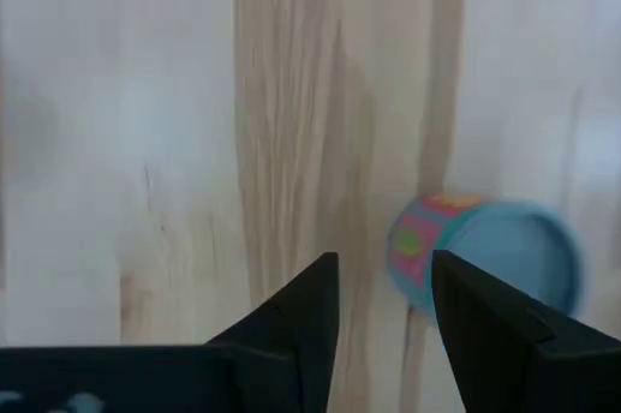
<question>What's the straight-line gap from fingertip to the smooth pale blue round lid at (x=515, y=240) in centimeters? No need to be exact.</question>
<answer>I estimate 7 cm.</answer>
